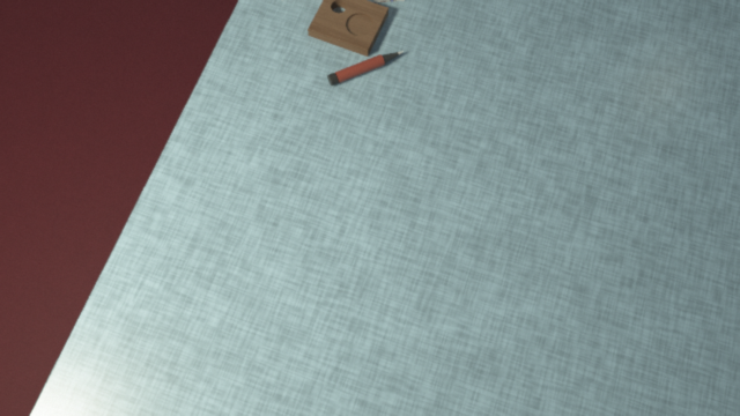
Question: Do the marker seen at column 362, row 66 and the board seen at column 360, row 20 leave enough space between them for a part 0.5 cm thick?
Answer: Yep

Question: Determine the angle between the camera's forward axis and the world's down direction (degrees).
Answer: 21

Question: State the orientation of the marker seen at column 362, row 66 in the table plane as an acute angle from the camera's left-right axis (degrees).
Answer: 25

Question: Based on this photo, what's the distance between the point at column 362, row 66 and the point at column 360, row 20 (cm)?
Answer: 7.3

